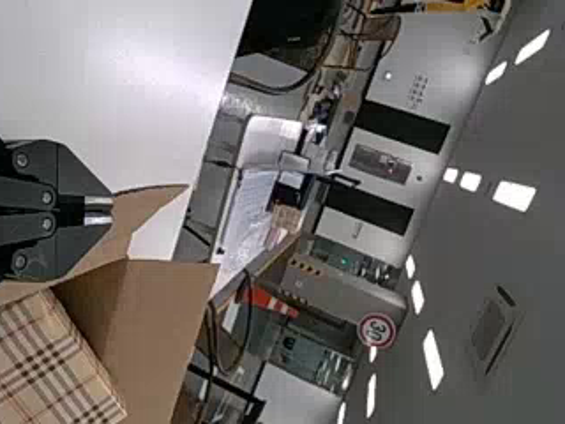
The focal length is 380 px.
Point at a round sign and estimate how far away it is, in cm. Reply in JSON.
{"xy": [378, 331], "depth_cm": 471.3}
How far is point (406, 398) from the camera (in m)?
5.51
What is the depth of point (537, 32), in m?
6.44
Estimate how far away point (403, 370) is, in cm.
618.9
